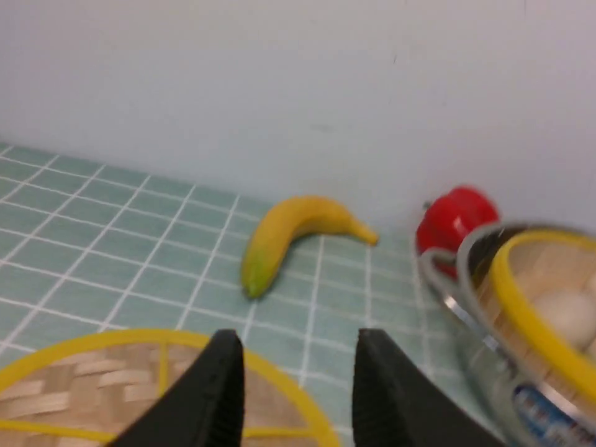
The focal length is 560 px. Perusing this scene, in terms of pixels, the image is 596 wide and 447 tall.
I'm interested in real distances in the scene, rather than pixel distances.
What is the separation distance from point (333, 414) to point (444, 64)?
12.82 inches

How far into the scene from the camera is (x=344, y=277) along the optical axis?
19.37 inches

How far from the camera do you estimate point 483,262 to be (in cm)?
46.0

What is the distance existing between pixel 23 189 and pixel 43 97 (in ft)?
0.345

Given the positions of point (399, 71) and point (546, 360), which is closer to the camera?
point (546, 360)

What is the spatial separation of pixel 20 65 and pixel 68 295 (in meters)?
0.263

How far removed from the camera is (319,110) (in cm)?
53.7

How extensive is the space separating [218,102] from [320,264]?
18.4cm

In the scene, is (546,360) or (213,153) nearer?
(546,360)

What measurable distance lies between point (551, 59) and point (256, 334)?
1.168ft

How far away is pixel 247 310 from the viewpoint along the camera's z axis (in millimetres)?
422

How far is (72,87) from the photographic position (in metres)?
0.538

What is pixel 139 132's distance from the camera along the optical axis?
558 mm

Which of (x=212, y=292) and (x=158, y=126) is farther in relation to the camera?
(x=158, y=126)

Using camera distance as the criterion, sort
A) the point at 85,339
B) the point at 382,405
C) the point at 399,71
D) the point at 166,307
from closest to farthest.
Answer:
the point at 382,405
the point at 85,339
the point at 166,307
the point at 399,71

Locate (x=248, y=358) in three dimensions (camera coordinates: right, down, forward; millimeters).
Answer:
(-31, 85, 352)

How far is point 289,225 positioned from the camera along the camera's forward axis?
0.481m

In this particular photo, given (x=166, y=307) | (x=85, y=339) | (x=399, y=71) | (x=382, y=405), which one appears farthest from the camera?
(x=399, y=71)

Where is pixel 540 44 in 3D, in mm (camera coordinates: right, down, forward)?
(212, -157, 498)

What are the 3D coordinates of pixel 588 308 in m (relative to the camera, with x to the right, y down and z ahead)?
(0.199, 0.059, 0.389)

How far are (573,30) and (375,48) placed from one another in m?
0.169

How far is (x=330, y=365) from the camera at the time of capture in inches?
15.43

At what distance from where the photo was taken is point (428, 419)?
0.080 m
